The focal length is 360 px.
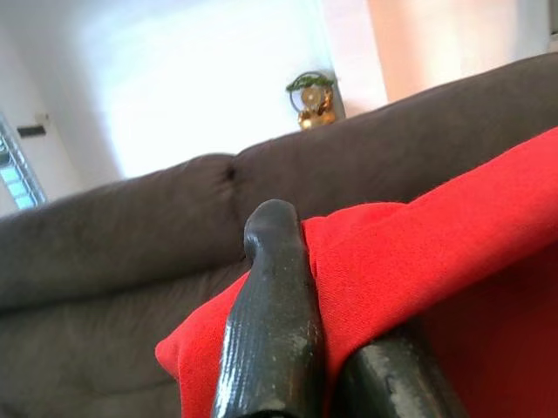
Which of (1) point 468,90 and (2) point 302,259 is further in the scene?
(1) point 468,90

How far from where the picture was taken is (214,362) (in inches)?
2.72

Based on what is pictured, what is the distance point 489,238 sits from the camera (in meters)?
0.054

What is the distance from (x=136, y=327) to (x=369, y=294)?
2.481 ft

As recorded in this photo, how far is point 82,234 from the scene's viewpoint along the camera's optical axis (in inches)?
27.47

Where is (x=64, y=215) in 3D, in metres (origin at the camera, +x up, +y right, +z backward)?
(-0.016, -0.443, -0.715)

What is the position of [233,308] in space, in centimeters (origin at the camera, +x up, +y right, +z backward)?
(-1.6, -0.8, -5.7)

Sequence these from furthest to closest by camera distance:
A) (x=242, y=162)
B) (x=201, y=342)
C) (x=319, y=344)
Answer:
(x=242, y=162) → (x=201, y=342) → (x=319, y=344)

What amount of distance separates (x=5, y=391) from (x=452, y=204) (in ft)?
3.377

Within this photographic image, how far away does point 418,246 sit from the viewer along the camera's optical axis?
5.8cm

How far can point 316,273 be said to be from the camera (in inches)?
2.47

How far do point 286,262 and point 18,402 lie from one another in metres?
0.989

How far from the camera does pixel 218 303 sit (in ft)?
0.280

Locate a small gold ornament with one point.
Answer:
(311, 98)

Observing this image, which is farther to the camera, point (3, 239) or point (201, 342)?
point (3, 239)

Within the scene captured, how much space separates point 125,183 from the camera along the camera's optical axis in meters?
0.715

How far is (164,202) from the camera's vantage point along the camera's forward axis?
66.7 cm
